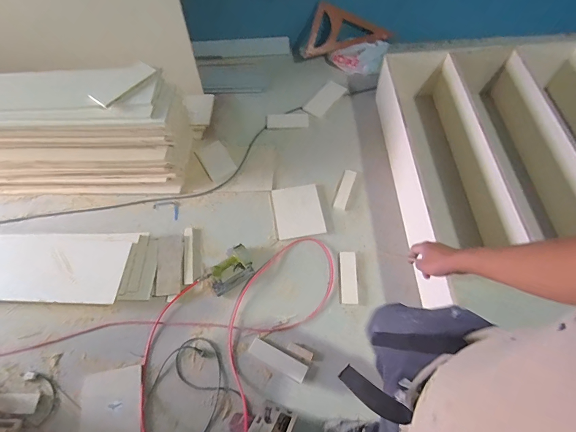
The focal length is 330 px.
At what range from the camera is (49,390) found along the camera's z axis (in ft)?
4.518

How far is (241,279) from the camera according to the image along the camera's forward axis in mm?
1567

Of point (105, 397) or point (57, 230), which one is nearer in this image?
point (105, 397)

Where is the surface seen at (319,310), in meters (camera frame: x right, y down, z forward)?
(0.140, 0.419, 1.457)

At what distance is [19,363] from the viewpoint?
1431 millimetres

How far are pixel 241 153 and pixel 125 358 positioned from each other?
125.4 cm

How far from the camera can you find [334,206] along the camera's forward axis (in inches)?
69.58

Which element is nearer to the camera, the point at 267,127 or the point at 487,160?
the point at 487,160

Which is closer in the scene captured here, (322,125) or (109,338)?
(109,338)

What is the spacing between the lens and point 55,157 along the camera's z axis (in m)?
1.769

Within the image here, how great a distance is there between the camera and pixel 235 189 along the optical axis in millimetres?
1873

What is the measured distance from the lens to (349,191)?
180.7 cm

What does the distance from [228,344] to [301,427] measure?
432 mm

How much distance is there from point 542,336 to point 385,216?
1.525 metres

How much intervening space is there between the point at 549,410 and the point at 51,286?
1.870 meters

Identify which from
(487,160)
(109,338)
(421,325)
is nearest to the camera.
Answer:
(421,325)

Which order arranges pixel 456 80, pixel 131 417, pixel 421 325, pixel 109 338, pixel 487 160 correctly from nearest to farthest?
pixel 421 325 → pixel 131 417 → pixel 109 338 → pixel 487 160 → pixel 456 80

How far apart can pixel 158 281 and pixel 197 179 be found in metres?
0.617

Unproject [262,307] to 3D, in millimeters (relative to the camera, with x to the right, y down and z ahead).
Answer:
(-116, 422, 1516)

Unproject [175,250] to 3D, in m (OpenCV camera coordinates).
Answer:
(-0.570, 0.174, 1.658)

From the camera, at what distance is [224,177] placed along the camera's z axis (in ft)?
6.302

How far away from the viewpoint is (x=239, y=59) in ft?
8.137

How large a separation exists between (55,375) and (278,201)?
1.264 m
